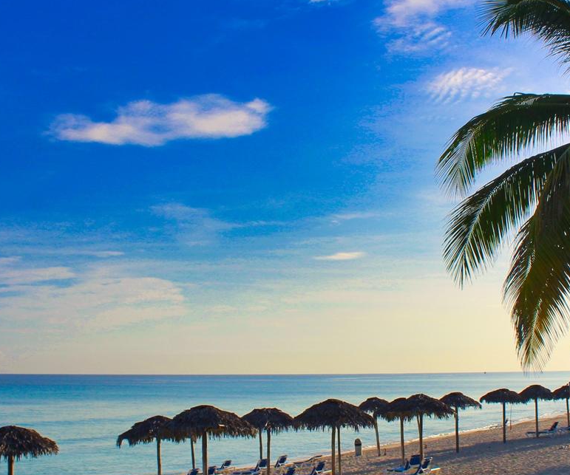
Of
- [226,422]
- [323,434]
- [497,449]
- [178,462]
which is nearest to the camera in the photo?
[226,422]

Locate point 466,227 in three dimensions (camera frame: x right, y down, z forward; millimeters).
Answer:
(2197, -115, 8140)

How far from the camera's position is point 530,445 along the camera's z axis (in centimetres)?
2478

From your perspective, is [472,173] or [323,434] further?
[323,434]

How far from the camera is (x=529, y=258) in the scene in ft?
24.5

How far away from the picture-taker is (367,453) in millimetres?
30741

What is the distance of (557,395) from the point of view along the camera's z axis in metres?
27.7

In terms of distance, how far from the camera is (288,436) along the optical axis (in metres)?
48.9

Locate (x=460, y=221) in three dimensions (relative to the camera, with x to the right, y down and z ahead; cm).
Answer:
(214, -20, 819)

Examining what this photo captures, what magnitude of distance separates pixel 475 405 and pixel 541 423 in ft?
77.6

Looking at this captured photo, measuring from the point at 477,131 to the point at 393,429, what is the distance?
48.4m

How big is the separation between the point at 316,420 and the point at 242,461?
2114cm

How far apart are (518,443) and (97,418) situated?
156ft

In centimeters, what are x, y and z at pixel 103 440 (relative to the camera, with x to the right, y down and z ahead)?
(-1192, 1339, 4546)

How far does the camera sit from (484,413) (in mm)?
75358

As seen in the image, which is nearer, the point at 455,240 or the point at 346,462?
the point at 455,240

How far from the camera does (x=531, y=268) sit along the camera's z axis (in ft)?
22.8

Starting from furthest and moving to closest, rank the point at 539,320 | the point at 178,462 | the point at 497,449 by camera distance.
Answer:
the point at 178,462, the point at 497,449, the point at 539,320

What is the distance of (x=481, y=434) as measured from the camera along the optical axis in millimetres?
36509

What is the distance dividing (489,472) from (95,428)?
42.3 m

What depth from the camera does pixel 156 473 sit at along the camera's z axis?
32174mm

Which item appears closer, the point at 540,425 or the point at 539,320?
the point at 539,320

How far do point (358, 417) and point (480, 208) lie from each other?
9077mm
